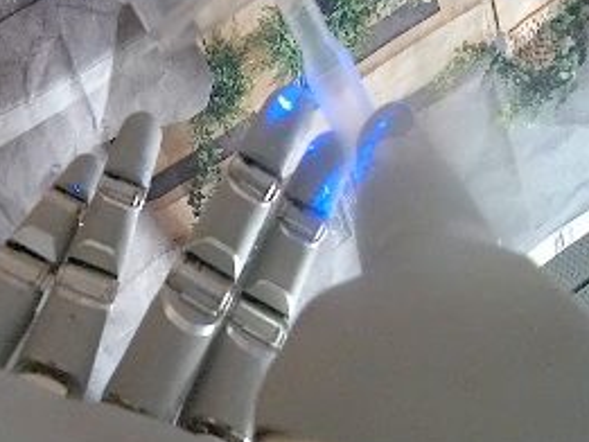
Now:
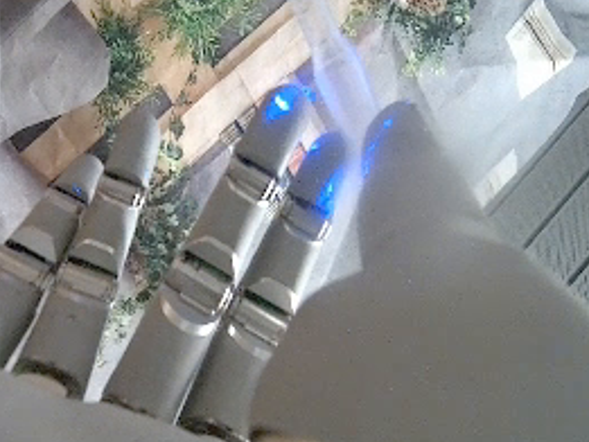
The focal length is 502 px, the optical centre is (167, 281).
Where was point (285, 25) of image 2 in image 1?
[385, 65]
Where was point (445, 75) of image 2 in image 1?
[538, 130]
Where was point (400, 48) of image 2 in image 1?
[496, 99]
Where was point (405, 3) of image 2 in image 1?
[510, 54]
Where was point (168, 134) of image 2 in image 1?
hidden
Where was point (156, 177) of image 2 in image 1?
hidden
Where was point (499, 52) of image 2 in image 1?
out of view
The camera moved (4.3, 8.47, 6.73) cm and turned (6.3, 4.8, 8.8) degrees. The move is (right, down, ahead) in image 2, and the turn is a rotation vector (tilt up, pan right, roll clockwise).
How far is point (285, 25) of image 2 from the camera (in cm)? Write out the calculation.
Same point in image 1: (385, 65)
Lens distortion: small, but non-square pixels can throw off triangulation
Depth: about 68.8 cm
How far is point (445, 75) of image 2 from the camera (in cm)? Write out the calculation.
Same point in image 1: (538, 130)
Lens distortion: small, but non-square pixels can throw off triangulation
Depth: about 75.7 cm
